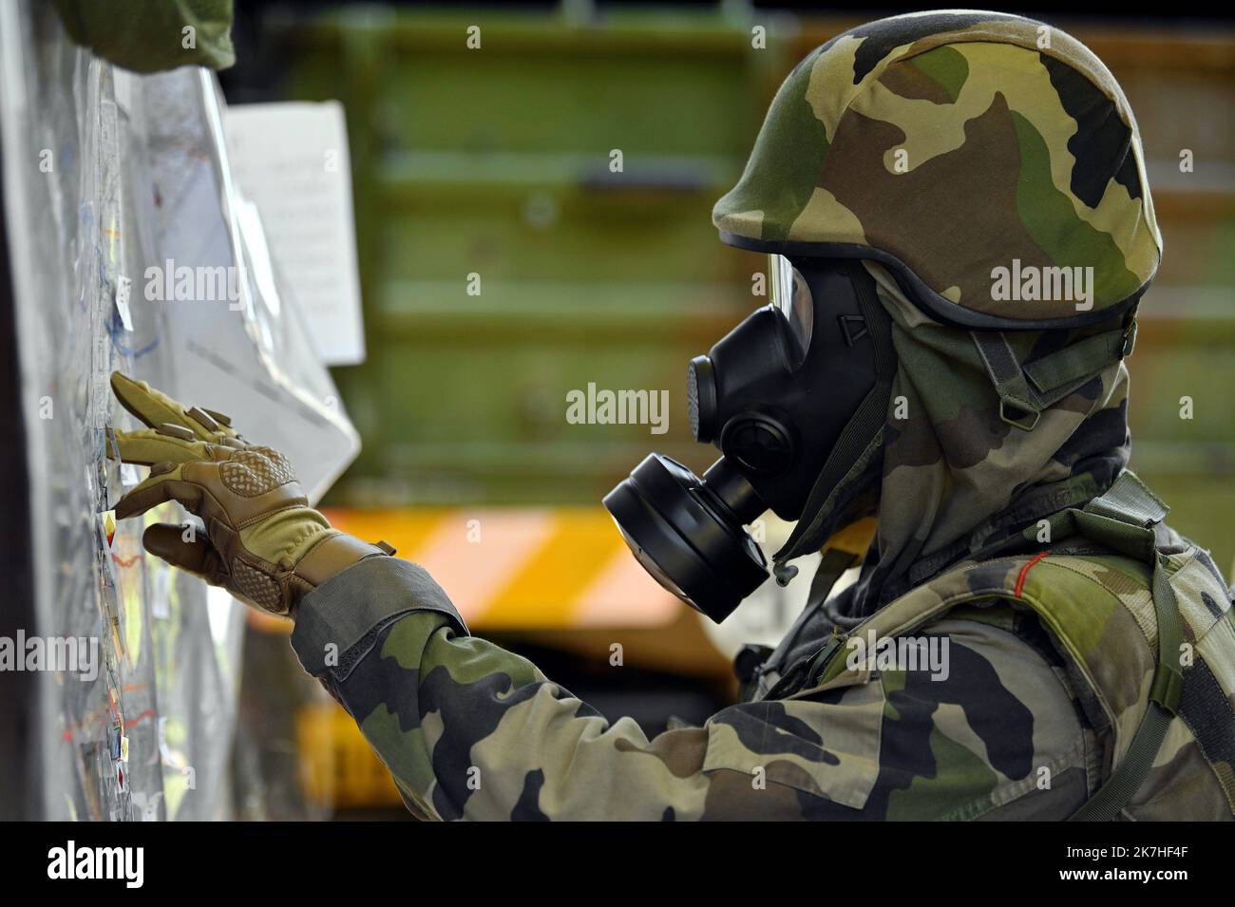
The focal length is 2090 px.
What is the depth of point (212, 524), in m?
1.305
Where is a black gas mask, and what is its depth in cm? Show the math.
Location: (754, 433)
Endpoints: (666, 586), (853, 260)
Apparent size = sqrt((853 - 666)^2 + (586 - 260)^2) = 376 px
True size: about 24.6 cm
Distance from the camera = focal length * true size / apparent size = 2090 * 24.6 / 376 = 136.7 cm
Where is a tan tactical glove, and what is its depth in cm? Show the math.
Location: (229, 505)
Endpoints: (112, 388), (322, 581)
Apparent size = sqrt((322 - 112)^2 + (581 - 388)^2) = 285 px
True size: about 17.8 cm
Distance from the camera = focal length * true size / apparent size = 2090 * 17.8 / 285 = 130.5 cm
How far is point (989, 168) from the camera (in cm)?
129.6
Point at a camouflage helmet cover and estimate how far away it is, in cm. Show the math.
Location: (958, 167)
Endpoints: (761, 133), (1149, 204)
Apparent size = sqrt((1149 - 761)^2 + (204 - 133)^2) = 394 px
True size: about 24.8 cm
Distance from the camera = focal length * true size / apparent size = 2090 * 24.8 / 394 = 131.6 cm
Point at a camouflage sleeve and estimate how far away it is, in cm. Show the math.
Location: (675, 774)
Endpoints: (305, 663), (1077, 762)
Apparent size = sqrt((1077 - 305)^2 + (762 - 663)^2) = 778 px
True size: about 45.6 cm
Distance from the camera = focal length * true size / apparent size = 2090 * 45.6 / 778 = 122.5 cm
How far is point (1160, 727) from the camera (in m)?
1.216
